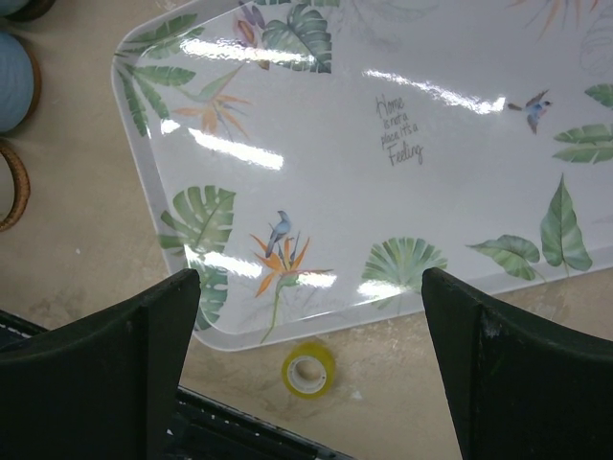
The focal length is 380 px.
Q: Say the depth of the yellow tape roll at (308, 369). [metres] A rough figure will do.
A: 0.35
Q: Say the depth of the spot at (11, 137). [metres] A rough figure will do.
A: 0.39
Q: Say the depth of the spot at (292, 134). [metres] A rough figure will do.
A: 0.33
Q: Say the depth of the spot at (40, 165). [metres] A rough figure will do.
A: 0.39
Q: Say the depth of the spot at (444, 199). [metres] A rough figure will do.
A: 0.31
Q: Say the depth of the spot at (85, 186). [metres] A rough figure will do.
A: 0.38
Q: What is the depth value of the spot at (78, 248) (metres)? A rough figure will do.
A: 0.39
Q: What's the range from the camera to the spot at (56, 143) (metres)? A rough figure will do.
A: 0.38
